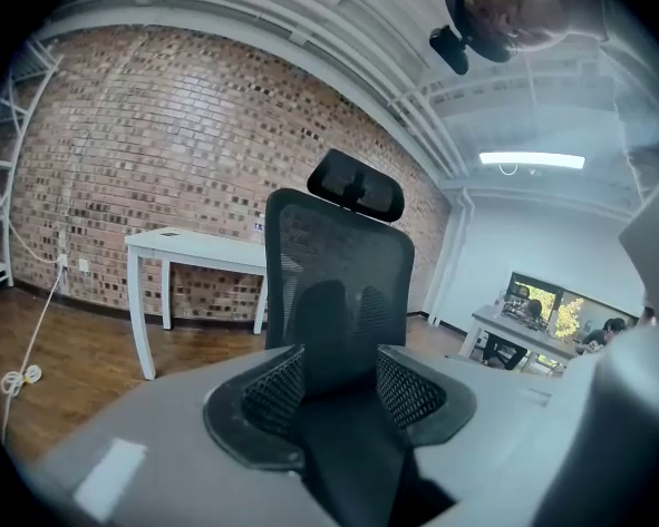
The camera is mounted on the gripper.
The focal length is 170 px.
How far would I have to move to get from pixel (223, 276) to pixel (216, 244) in a straight line? Use centimetres. Answer in a sentence.
The vector from pixel (223, 276) to pixel (216, 244) has a length of 38.6 centimetres.

Is the distance from the camera to pixel (461, 306) smaller than the distance from the camera to pixel (389, 214)? Write 1 for yes and 0 for no.
0

What's the distance from my viewpoint to pixel (216, 244)? Use centimetres. Answer in a sentence.
The scene depth at pixel (216, 244) is 83.5 centimetres.

quick q: pixel (223, 276) farther from cam than pixel (439, 140)? Write 1 for yes and 0 for no.
0

